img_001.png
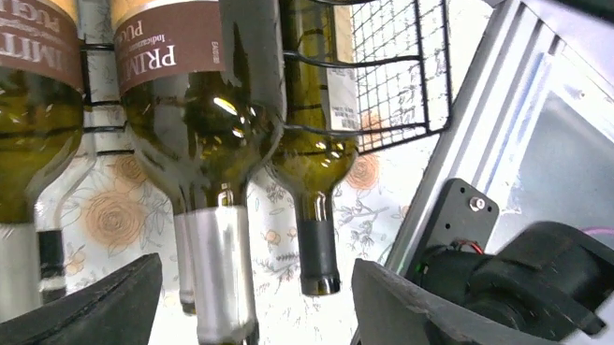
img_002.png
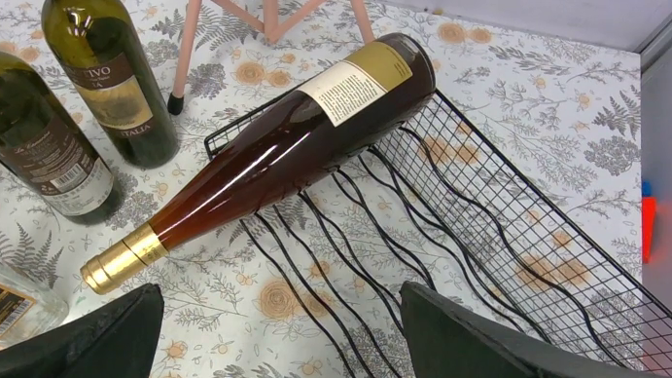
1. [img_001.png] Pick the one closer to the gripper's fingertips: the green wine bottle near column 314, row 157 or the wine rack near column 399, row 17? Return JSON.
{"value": "green wine bottle"}
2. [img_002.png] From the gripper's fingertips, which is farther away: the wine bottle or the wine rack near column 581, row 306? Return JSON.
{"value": "wine rack"}
